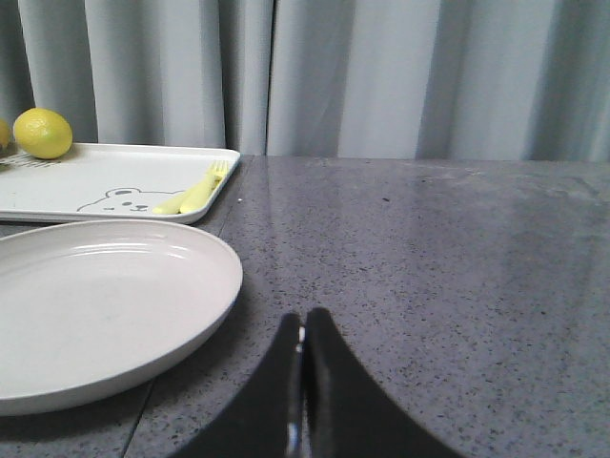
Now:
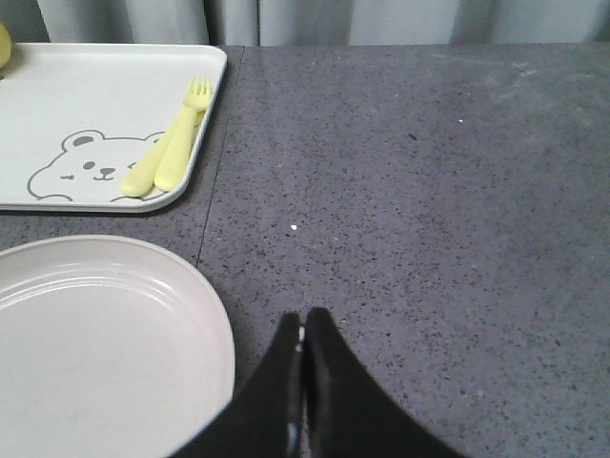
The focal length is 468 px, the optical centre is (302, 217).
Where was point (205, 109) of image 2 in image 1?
[221, 178]
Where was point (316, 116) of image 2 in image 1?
[310, 188]
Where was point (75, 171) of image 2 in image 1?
[116, 206]
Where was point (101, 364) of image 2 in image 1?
[131, 299]
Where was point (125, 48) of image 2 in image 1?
[160, 149]
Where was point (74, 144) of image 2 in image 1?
[116, 194]
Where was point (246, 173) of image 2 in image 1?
[252, 212]
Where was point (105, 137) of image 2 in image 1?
[141, 191]
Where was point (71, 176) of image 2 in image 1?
[112, 208]
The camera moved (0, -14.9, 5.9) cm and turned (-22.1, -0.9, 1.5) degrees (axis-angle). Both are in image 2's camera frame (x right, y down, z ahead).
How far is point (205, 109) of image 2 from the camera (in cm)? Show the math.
In image 1: (221, 178)
Lens distortion: small
Corrected for the turn = (221, 178) rotated by (22.1, 0.9, -1.5) degrees = (216, -17)
Parallax in y = -17 - 109 = -126 px
Pixels from centre = -17 - 217 = -234 px
Depth = (focal length * move down - pixels from centre * move ahead) / parallax = (468 * (-14.9) - (-234) * 5.9) / (-126) = (-6973.2 - (-1380.6)) / (-126) = -5592.6 / (-126) = 44.4 cm
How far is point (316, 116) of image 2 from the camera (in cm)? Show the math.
In image 1: (310, 188)
Lens distortion: small
Corrected for the turn = (310, 188) rotated by (22.1, 0.9, -1.5) degrees = (315, -8)
Parallax in y = -8 - 116 = -124 px
Pixels from centre = -8 - 217 = -225 px
Depth = (focal length * move down - pixels from centre * move ahead) / parallax = (468 * (-14.9) - (-225) * 5.9) / (-124) = (-6973.2 - (-1327.5)) / (-124) = -5645.7 / (-124) = 45.5 cm
